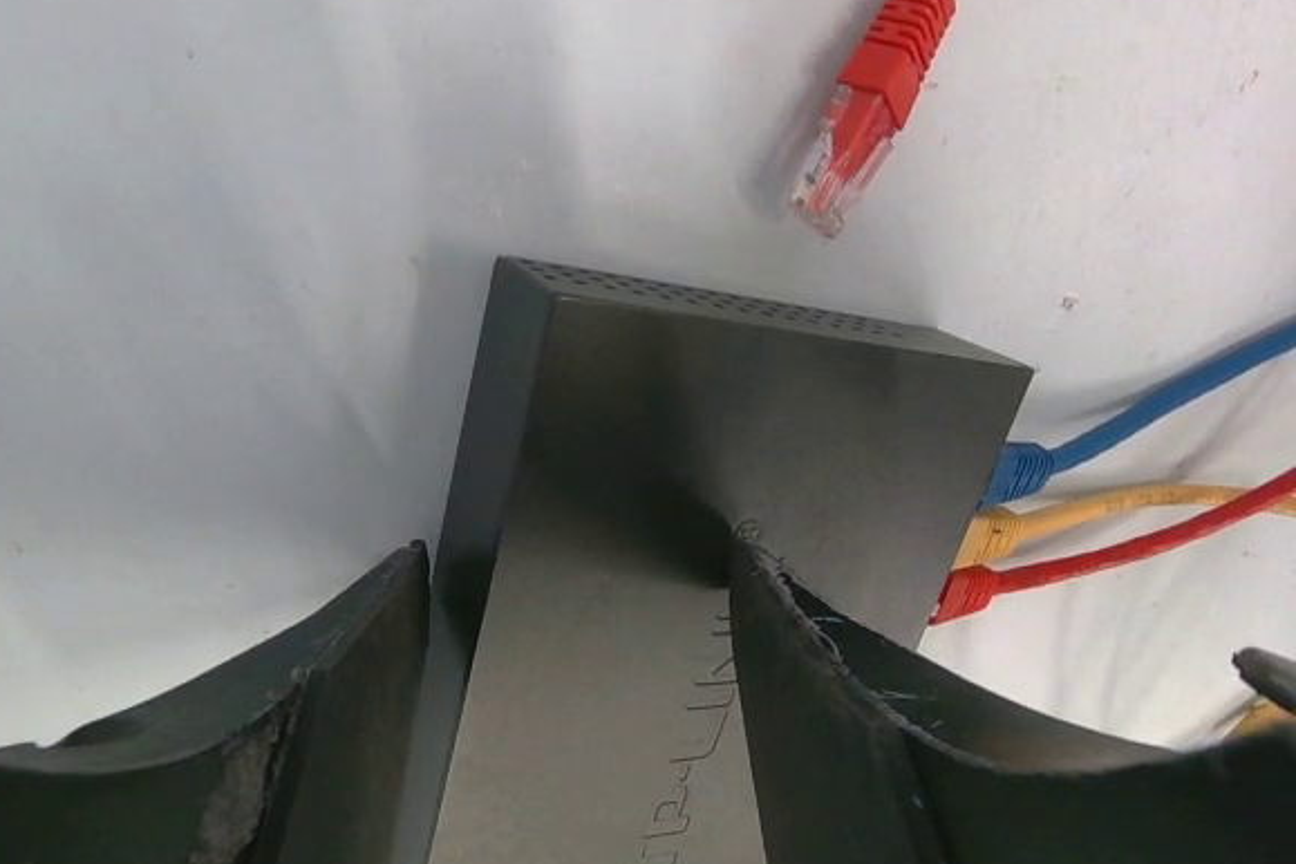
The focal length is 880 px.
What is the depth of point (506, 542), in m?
0.130
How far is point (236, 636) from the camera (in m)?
0.148
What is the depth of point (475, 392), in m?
0.142
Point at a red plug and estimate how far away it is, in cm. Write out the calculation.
Location: (880, 81)
Edges: (858, 48), (920, 79)
Size in pixels = √((920 - 858)² + (79 - 48)²) = 69 px
Physical size ≈ 1.2 cm
Distance = focal length × physical size / size in pixels = 880 × 1.2 / 69 = 15.3 cm
